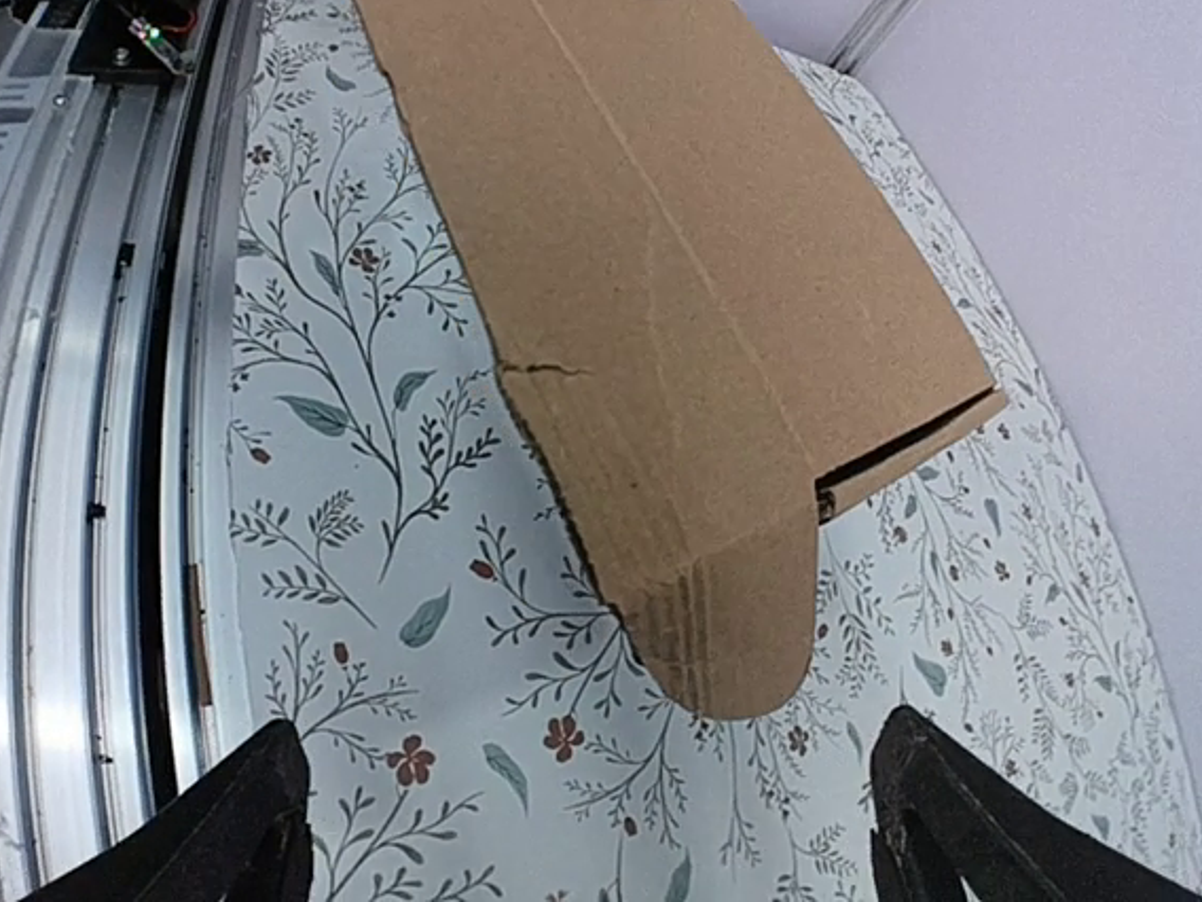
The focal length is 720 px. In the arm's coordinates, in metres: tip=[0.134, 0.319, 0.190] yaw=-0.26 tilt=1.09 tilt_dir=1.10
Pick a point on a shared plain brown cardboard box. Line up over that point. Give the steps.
Shared plain brown cardboard box: pixel (731, 341)
Going straight down, the gripper lands at: (410, 801)
Gap right in the picture ≈ 0.023 m
Gap up in the picture ≈ 0.071 m
Picture right, in the arm's axes = (cos(yaw), sin(yaw)) = (cos(-0.26), sin(-0.26)) = (0.966, -0.257)
Picture up, in the arm's axes = (-sin(yaw), cos(yaw)) = (0.257, 0.966)
Move = gap right × picture right + gap up × picture up = 0.023 × (0.966, -0.257) + 0.071 × (0.257, 0.966) = (0.040, 0.063) m
Target = tip + move = (0.134, 0.319) + (0.040, 0.063) = (0.174, 0.382) m
Length of the move = √(0.040² + 0.063²) = 0.075 m
Lined up before the move (within 0.02 m)? 0.075 ≥ 0.02, so no
